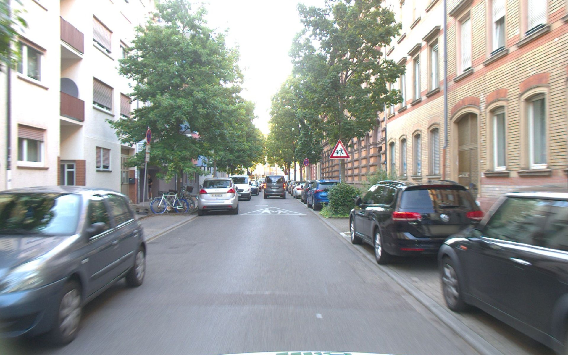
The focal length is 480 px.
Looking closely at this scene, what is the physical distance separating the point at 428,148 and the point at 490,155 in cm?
588

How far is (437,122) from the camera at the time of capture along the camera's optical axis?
19.7 m

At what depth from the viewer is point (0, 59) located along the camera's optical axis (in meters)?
6.69

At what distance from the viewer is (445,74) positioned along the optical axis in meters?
18.5

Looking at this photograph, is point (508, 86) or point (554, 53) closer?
point (554, 53)

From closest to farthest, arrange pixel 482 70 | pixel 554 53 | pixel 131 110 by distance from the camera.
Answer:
pixel 554 53
pixel 482 70
pixel 131 110

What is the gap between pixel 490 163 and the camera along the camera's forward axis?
15.0m

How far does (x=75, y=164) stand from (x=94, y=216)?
16.7m

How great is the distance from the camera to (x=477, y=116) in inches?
623

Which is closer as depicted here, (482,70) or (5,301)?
(5,301)

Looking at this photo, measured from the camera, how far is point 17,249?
444cm

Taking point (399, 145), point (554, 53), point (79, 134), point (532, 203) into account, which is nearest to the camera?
point (532, 203)

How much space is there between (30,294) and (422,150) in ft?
64.6

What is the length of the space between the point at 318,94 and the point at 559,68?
9488mm

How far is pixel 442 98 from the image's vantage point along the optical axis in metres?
19.1

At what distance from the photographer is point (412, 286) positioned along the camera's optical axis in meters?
7.05

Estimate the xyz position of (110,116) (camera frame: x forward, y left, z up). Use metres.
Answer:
(23.88, 8.91, 2.77)

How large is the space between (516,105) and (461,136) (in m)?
4.27

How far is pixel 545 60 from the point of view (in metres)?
11.9

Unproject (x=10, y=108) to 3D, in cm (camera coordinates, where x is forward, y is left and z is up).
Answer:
(1472, 858, 195)

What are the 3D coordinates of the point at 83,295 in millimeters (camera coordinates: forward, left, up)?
(4817, 2067, -1158)

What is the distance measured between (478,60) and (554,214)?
514 inches

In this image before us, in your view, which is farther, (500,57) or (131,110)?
(131,110)
